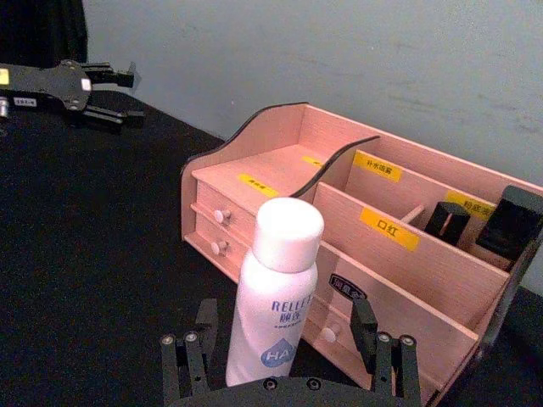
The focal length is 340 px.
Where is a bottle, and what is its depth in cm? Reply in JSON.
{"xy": [277, 277], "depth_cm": 17.0}
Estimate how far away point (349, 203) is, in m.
0.29
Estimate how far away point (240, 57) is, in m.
0.57
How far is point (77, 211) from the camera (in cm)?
38.5
